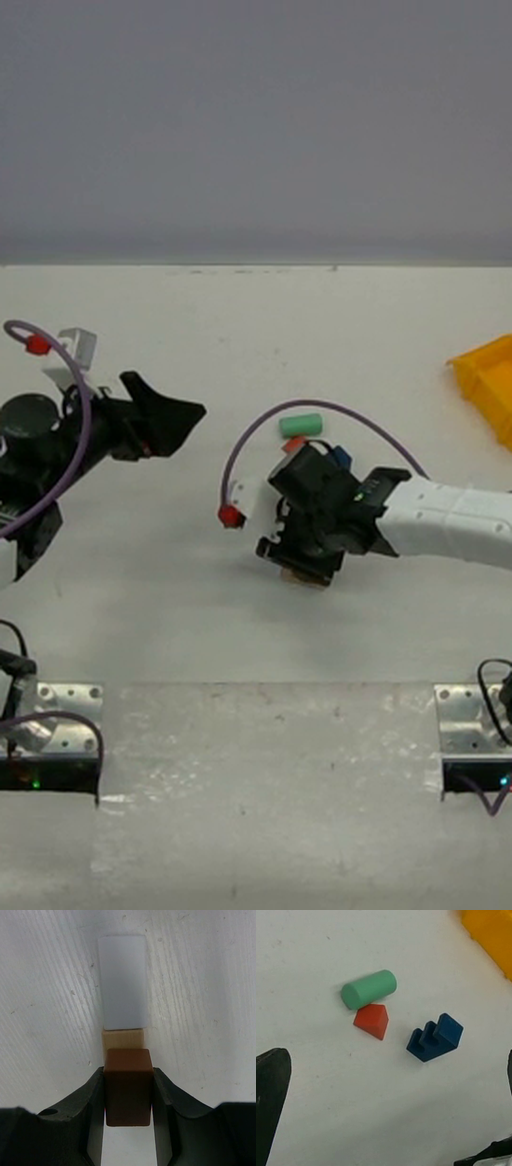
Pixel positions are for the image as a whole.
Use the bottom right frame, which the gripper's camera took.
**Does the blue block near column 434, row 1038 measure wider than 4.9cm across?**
no

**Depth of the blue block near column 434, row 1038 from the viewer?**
40.3cm

